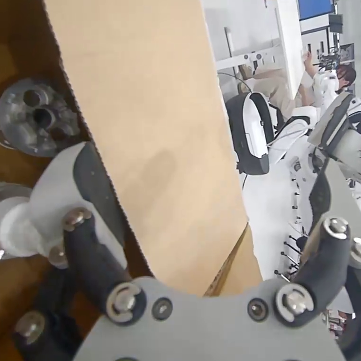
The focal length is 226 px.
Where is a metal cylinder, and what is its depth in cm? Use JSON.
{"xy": [31, 122], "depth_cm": 17.5}
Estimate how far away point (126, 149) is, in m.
0.119
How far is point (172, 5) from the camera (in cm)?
14.3
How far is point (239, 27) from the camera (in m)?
2.561
